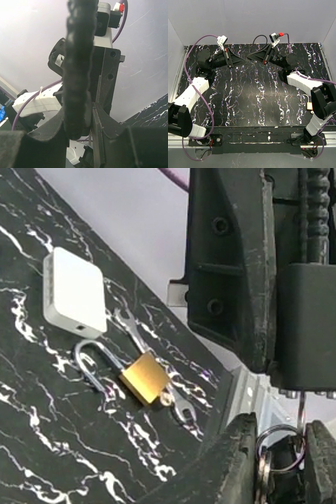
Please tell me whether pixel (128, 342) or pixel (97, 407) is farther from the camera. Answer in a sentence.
Out of pixel (128, 342) and pixel (97, 407), the one further from the camera is pixel (128, 342).
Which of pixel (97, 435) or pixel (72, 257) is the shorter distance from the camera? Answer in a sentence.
Looking at pixel (97, 435) and pixel (72, 257), what sits nearer the lens is pixel (97, 435).
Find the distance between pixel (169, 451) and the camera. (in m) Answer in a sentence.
The distance between the lens and pixel (169, 451) is 0.648 metres.
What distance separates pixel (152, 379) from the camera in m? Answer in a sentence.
The depth at pixel (152, 379) is 0.676 metres.
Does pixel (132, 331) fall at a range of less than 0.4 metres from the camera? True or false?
False.
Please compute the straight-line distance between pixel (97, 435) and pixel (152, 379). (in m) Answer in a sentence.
From pixel (97, 435) to pixel (152, 379) it is 0.122 metres.
